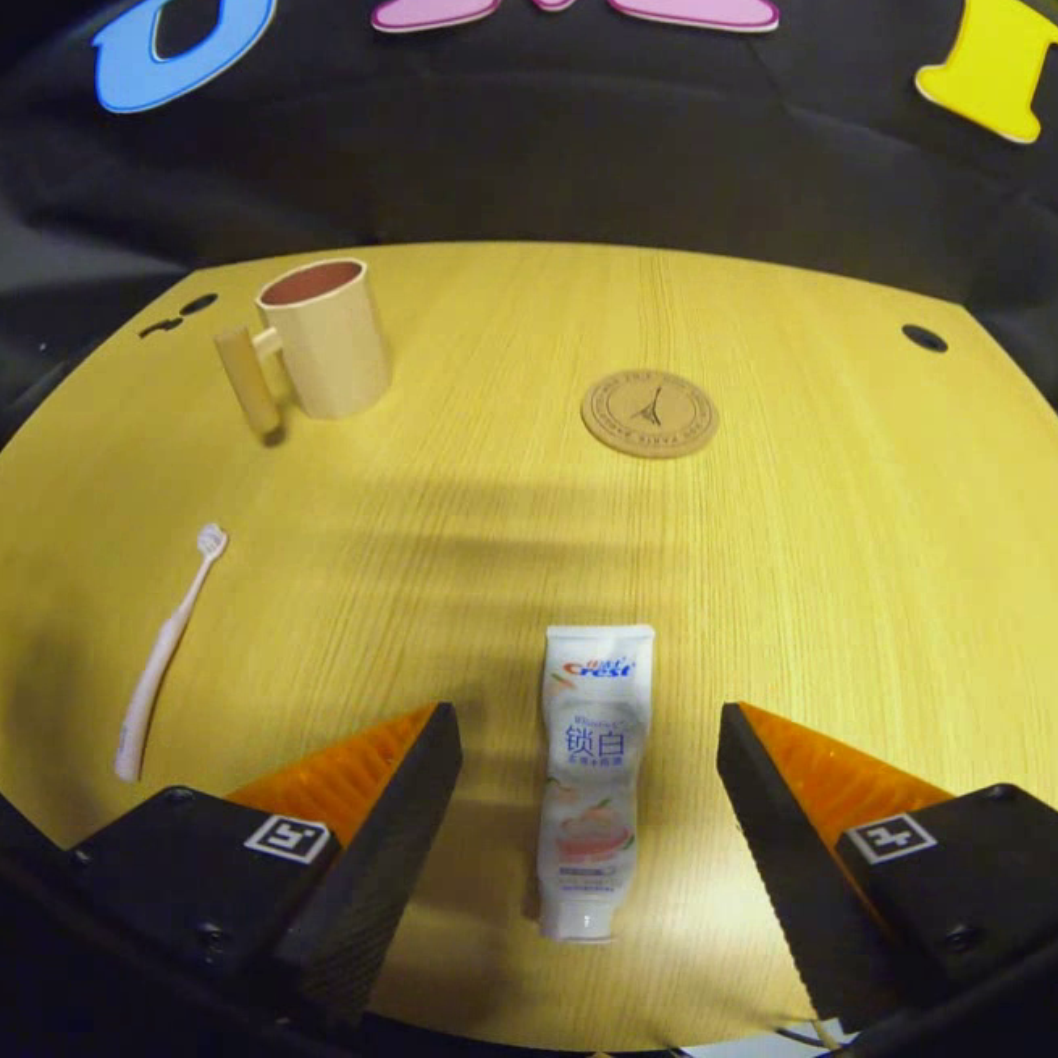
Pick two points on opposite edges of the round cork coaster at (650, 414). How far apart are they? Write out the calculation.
Physical span ~ 9.9 cm
Opposite edges: (580, 414), (717, 414)
Apparent span = 717 - 580 = 137 px
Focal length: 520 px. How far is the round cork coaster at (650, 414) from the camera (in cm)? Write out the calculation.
Depth = focal length * physical span / apparent span = 520 * 9.9 / 137 = 37.6 cm
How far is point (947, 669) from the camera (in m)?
0.220
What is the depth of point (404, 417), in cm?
35.3
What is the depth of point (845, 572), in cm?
26.8
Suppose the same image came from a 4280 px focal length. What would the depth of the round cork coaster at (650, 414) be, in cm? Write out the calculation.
Depth = focal length * physical span / apparent span = 4280 * 9.9 / 137 = 309.3 cm
